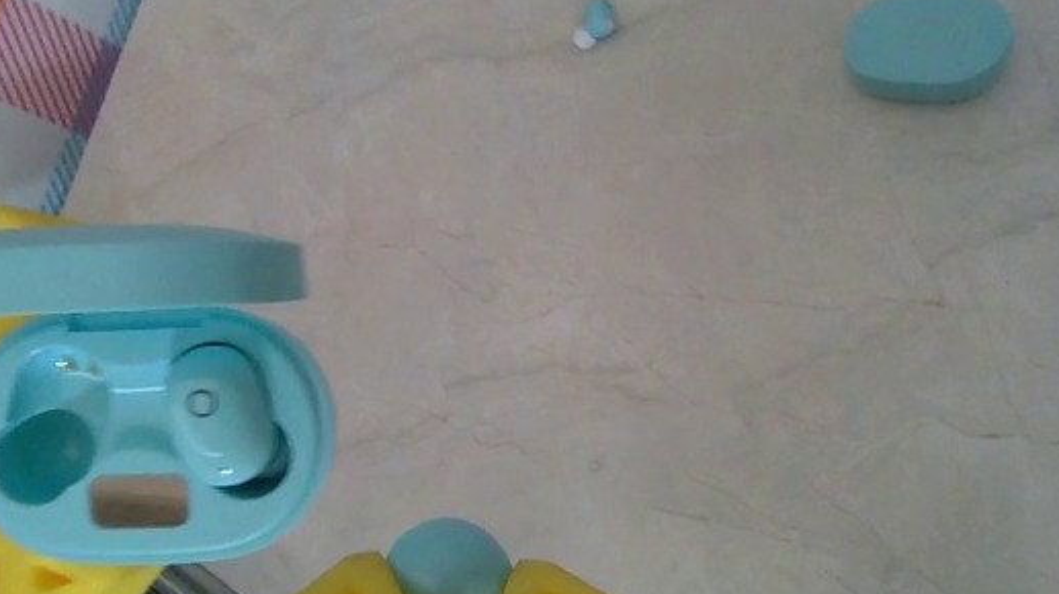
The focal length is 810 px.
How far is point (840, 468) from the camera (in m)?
0.329
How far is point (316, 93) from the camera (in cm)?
53.8
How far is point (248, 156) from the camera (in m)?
0.562
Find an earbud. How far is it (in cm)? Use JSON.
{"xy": [226, 429], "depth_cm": 12.0}
